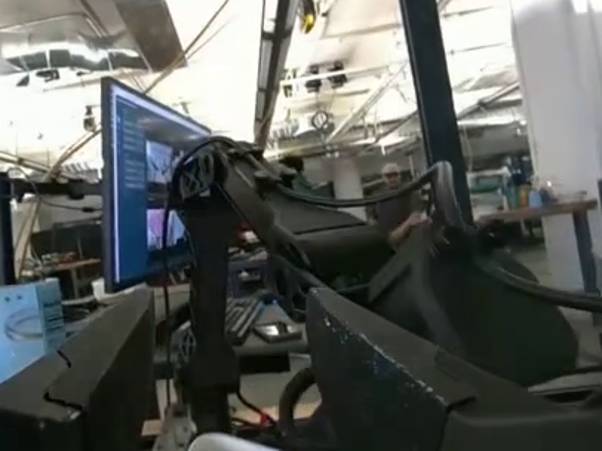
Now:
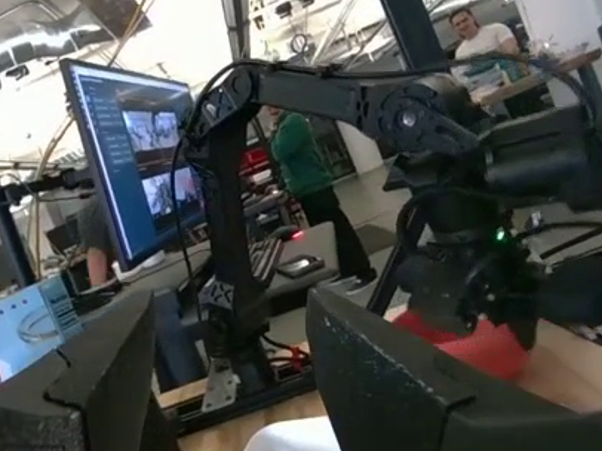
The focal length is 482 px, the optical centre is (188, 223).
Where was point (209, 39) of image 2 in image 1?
[238, 93]
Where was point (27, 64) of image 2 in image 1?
[59, 70]
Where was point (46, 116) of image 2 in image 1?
[61, 122]
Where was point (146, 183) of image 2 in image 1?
[150, 213]
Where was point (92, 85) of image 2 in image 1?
[126, 108]
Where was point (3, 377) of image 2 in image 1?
out of view
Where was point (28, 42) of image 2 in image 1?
[67, 50]
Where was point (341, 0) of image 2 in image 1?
[369, 91]
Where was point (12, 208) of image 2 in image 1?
[13, 202]
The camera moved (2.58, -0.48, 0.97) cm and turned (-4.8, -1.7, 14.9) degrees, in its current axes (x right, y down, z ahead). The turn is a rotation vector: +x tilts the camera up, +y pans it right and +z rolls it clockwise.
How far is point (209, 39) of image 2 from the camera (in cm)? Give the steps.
In image 1: (238, 93)
Lens distortion: small
With the camera's turn undone = (238, 93) rotated by (4.8, 1.7, -14.9) degrees = (212, 38)
Shift in x = 212 - 209 = 3 px, too small to triangulate
Depth: about 413.4 cm
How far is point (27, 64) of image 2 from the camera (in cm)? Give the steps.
In image 1: (59, 70)
Lens distortion: small
With the camera's turn undone = (59, 70) rotated by (4.8, 1.7, -14.9) degrees = (30, 64)
Shift in x = 30 - 27 = 3 px, too small to triangulate
Depth: about 379.2 cm
